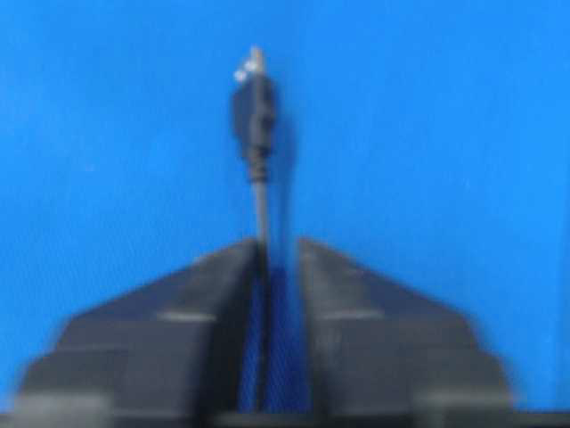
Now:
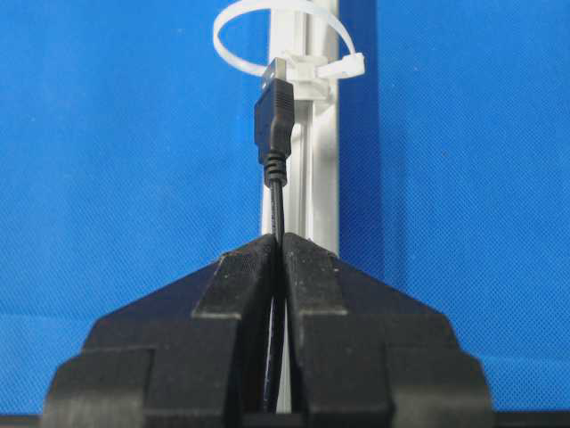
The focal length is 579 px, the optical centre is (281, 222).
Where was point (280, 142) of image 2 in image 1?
moved
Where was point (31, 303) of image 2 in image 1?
out of view
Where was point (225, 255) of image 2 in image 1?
on the gripper
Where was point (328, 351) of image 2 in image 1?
on the gripper
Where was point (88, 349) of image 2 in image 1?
on the gripper
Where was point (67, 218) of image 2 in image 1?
out of view
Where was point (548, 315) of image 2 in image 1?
out of view
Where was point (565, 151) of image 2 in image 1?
out of view
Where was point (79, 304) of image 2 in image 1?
out of view
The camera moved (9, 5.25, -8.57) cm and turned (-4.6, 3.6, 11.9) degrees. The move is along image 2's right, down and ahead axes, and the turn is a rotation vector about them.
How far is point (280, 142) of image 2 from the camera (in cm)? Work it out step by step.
Same point in image 1: it moved, so can't triangulate
Estimated depth: about 15.4 cm
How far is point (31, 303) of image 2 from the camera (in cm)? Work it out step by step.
Same point in image 1: out of view, so can't triangulate
Estimated depth: about 22.9 cm
